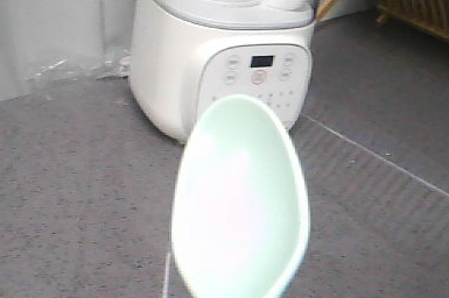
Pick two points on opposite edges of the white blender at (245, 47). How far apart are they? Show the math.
Actual size ≈ 21.9 cm
Opposite edges: (132, 47), (308, 47)
Size in pixels = 308 - 132 = 176 px
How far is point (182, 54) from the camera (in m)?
0.636
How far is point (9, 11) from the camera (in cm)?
71.2
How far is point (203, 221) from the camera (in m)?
0.165
